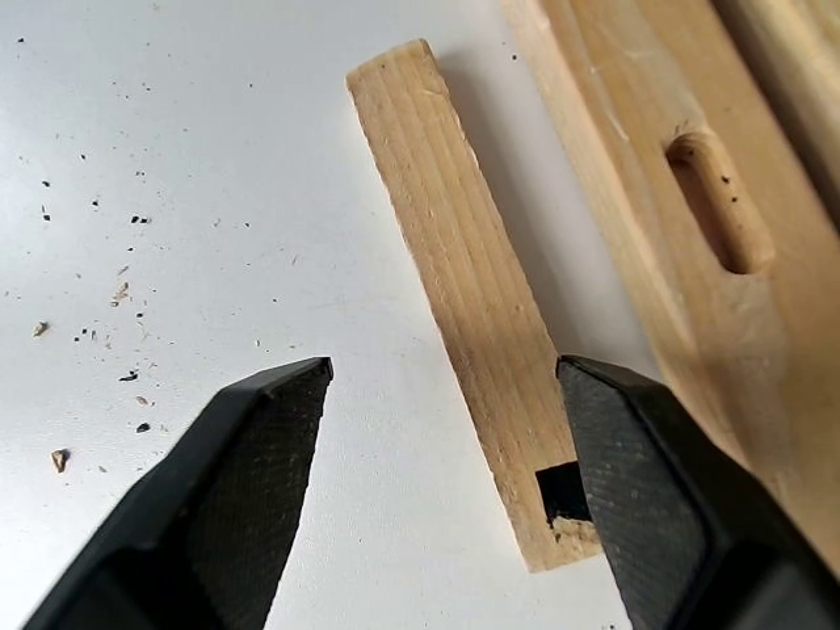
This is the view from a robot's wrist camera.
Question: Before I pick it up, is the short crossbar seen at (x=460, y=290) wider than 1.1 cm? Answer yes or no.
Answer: Yes

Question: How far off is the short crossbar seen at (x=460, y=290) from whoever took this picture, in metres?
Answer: ~0.116 m

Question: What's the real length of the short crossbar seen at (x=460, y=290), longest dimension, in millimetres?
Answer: ~159 mm

